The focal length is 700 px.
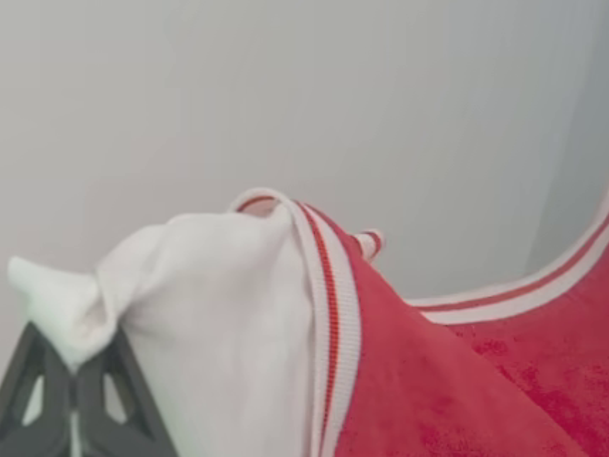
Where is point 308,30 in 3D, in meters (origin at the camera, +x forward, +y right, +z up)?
(0.473, 0.002, 0.129)

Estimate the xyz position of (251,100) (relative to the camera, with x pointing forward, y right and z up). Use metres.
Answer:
(0.463, -0.034, 0.084)

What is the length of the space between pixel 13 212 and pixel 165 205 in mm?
104

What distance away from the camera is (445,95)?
0.573 m

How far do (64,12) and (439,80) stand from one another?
0.994 feet

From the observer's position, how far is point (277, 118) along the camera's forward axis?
1.582ft

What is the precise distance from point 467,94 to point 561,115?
11.5 centimetres

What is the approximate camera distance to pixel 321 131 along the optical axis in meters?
0.508

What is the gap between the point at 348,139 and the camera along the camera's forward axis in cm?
52.7

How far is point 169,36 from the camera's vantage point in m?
0.407

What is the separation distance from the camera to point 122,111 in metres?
0.413

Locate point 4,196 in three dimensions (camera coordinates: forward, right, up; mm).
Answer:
(394, -176, 19)

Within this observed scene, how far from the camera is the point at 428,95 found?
561 mm

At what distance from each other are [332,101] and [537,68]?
0.218m

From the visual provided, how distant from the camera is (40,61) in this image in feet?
1.204

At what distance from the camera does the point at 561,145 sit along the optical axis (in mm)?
672
